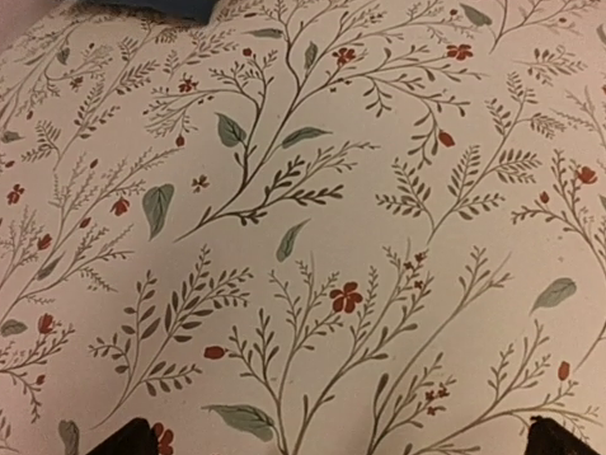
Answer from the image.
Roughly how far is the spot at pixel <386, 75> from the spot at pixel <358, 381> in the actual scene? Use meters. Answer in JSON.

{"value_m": 0.179}

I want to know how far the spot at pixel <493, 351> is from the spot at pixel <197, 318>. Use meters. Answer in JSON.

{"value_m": 0.130}

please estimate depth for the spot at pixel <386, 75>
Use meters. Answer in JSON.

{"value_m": 0.250}

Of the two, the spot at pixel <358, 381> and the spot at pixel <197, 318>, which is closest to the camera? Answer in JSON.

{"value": "spot at pixel <358, 381>"}

